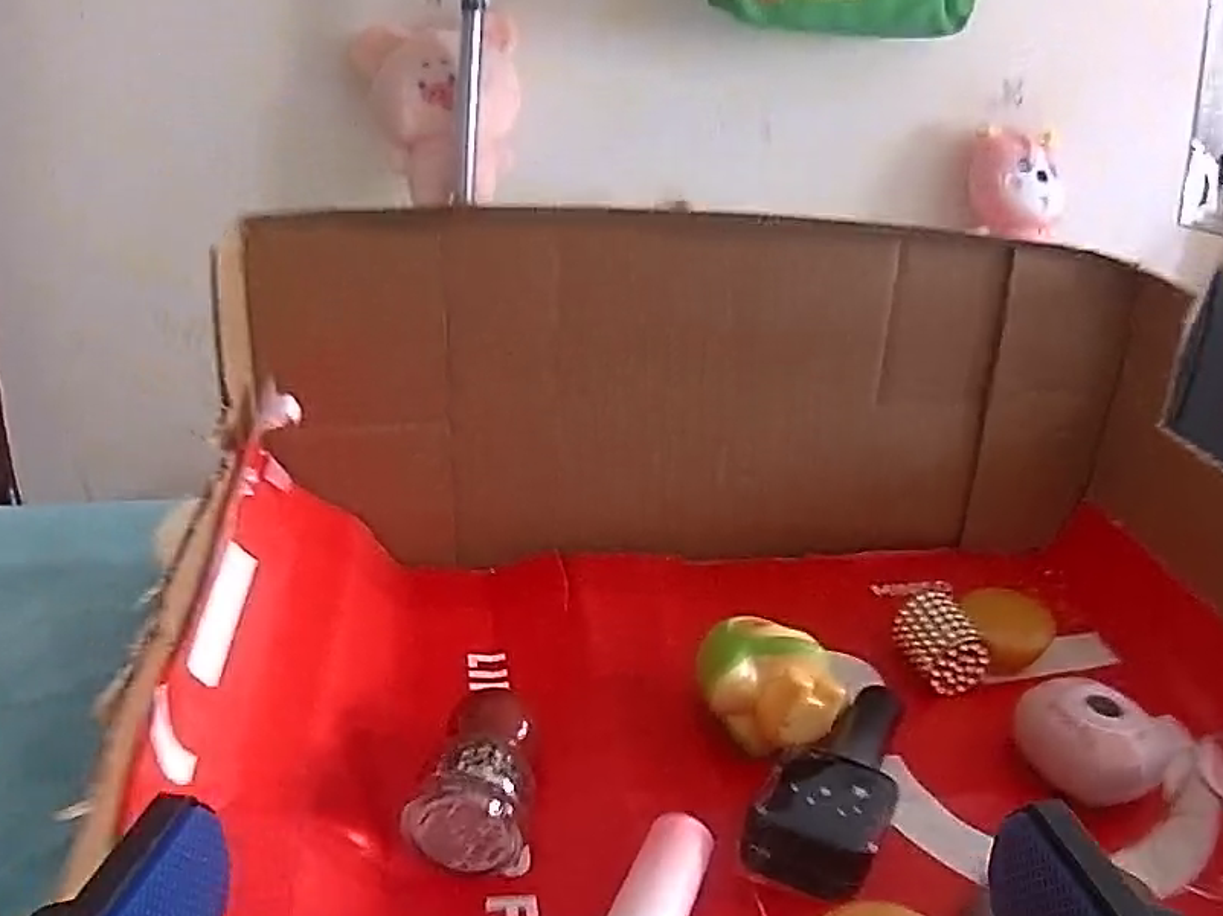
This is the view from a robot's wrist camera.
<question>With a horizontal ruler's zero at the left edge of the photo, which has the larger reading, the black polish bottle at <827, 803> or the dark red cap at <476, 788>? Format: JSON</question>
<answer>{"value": "the black polish bottle"}</answer>
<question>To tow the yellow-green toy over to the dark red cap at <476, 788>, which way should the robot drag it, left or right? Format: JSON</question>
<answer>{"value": "left"}</answer>
